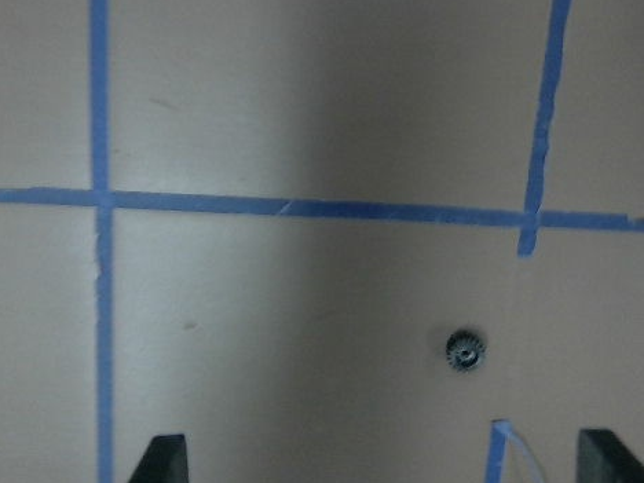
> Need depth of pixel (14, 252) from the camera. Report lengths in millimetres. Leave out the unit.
352
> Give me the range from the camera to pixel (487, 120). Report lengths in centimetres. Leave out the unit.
33.3
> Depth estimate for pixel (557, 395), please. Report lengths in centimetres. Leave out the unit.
36.9
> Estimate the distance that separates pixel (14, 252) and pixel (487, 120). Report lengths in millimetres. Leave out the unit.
266
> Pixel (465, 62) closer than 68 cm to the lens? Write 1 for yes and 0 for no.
1
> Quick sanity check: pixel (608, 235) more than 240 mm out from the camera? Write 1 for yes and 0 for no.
1
